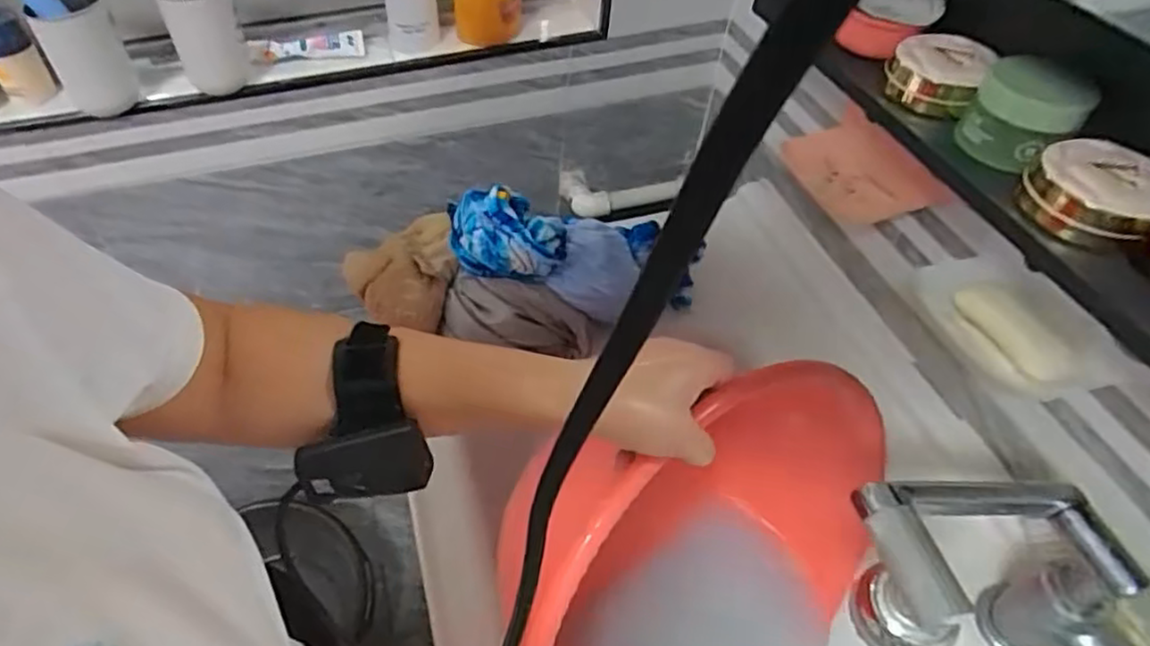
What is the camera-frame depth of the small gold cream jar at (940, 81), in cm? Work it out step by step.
Edges: (885, 62), (995, 62)
Physical span across the view ≈ 8.3 cm
Span in pixels = 995 - 885 = 110 px
Focal length ≈ 690 px
Distance from the camera = focal length × physical span / span in pixels = 690 × 8.3 / 110 = 52.1 cm
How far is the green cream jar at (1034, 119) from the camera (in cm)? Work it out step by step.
Edges: (1054, 63), (994, 170)
Physical span across the view ≈ 8.2 cm
Span in pixels = √((1054 - 994)² + (170 - 63)²) = 123 px
Distance from the camera = focal length × physical span / span in pixels = 690 × 8.2 / 123 = 46.0 cm
